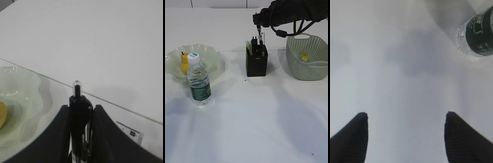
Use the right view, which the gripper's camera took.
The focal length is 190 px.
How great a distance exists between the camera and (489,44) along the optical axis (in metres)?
0.215

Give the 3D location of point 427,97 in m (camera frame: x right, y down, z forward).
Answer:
(0.022, 0.022, 0.265)

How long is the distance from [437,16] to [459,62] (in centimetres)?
7.4

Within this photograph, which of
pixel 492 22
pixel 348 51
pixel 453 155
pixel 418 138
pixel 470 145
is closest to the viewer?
pixel 470 145

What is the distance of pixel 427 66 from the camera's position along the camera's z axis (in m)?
0.264

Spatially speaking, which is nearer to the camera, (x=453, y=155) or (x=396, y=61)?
(x=453, y=155)

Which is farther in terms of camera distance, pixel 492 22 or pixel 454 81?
pixel 454 81

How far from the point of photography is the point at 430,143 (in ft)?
0.877

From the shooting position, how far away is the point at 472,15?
0.911 feet

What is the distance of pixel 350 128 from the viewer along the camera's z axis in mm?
95

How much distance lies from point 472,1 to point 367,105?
0.691 ft

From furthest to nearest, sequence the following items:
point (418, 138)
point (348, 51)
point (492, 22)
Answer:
point (418, 138) → point (348, 51) → point (492, 22)

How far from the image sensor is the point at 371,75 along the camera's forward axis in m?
0.247

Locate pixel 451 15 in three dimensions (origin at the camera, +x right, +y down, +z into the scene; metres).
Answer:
(0.057, -0.094, 0.271)

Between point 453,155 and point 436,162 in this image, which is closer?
point 453,155

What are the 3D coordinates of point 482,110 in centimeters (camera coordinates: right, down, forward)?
(10.4, 4.3, 28.4)

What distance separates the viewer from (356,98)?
0.243 meters

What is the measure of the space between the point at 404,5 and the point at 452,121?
0.649 feet

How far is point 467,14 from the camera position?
0.906 ft

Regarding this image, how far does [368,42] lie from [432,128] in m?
0.148

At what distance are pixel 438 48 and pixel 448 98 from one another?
0.240 feet

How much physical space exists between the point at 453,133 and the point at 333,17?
21.0 centimetres

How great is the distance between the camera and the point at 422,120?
0.264 m
